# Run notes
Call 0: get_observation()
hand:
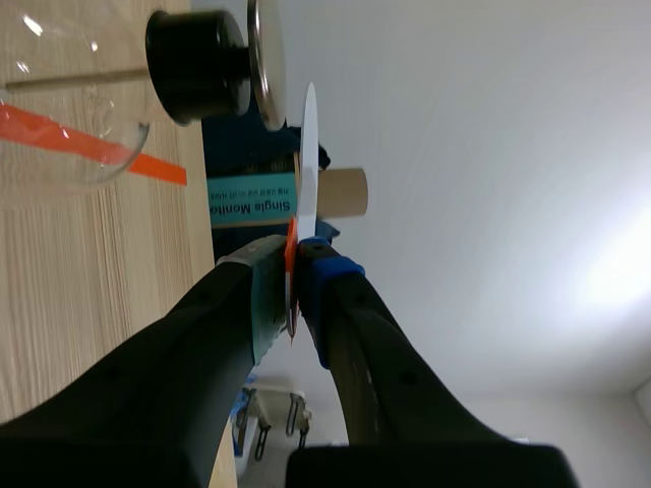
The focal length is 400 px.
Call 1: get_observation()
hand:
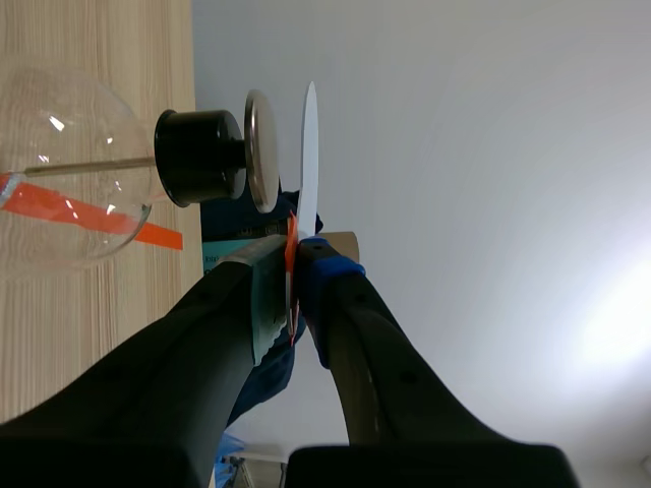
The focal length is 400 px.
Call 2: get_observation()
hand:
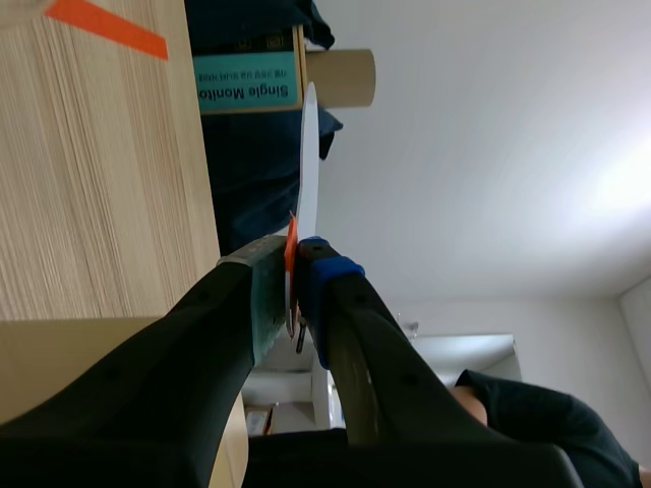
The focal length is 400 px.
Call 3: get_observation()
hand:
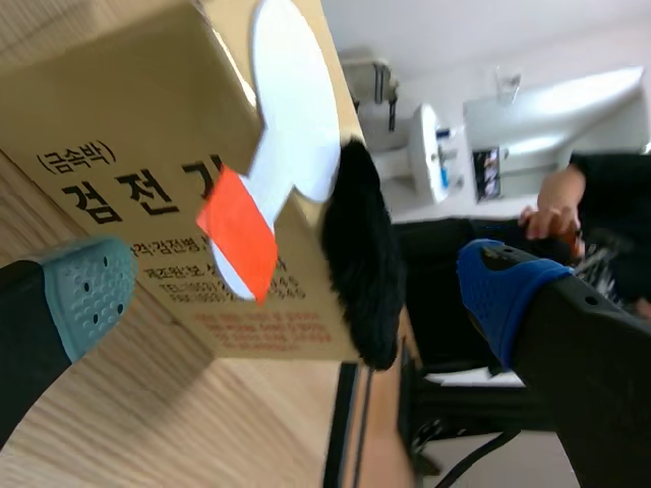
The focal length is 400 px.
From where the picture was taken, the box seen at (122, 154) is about 128 mm away.
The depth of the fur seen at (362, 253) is 165 mm.
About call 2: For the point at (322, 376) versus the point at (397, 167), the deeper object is the point at (322, 376).
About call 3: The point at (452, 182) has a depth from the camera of 2422 mm.
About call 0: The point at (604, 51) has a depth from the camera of 880 mm.
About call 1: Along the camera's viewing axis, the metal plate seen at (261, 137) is 151 mm out.
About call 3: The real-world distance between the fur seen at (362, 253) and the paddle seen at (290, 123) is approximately 61 mm.
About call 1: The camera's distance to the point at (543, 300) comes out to 1312 mm.
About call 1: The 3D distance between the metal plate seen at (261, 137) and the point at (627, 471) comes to 2804 mm.
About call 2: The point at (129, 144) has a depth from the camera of 302 mm.
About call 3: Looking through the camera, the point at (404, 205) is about 2381 mm away.
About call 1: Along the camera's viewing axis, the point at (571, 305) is 1328 mm out.
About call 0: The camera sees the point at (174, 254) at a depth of 387 mm.
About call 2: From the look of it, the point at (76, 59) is 247 mm from the camera.
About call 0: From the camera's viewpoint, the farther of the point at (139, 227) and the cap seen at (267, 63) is the point at (139, 227).
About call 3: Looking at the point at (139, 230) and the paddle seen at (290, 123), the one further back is the point at (139, 230).
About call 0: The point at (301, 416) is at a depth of 2128 mm.
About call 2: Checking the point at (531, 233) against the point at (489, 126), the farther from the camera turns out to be the point at (531, 233).
